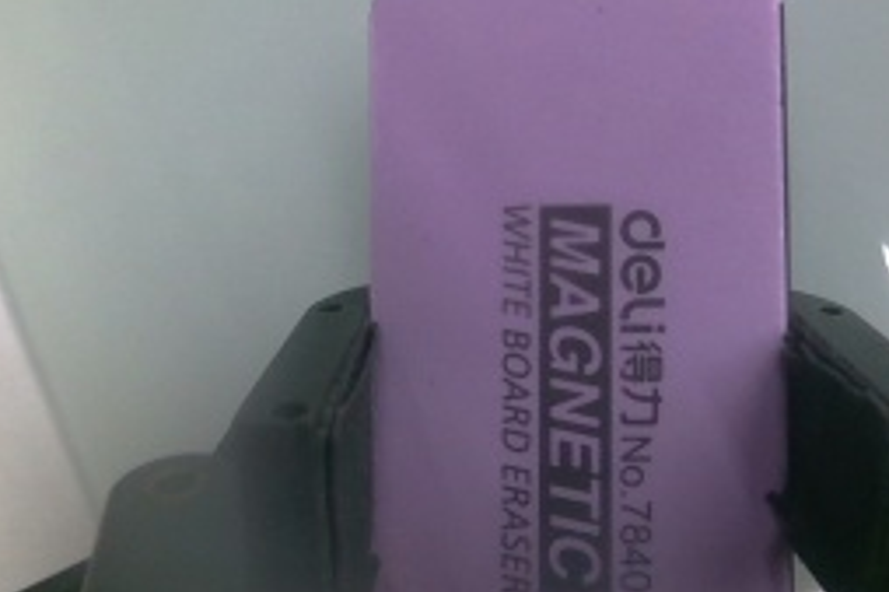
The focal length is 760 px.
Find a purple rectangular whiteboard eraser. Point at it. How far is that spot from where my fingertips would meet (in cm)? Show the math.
Where the fingertips would meet: at (562, 355), depth ≈ 11.2 cm
Purple rectangular whiteboard eraser: at (582, 586), depth ≈ 7.7 cm
Forward = object depth - fingertip depth = 7.7 - 11.2 = -3.5 cm
Right of the fingertips ≈ -0.1 cm
Down from the fingertips ≈ 2.1 cm
Distance = √(forward² + right² + down²) = √((-3.5)² + (-0.1)² + 2.1²) = 4.1 cm
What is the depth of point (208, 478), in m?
0.063
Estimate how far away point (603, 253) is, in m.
0.079
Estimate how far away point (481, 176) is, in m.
0.080
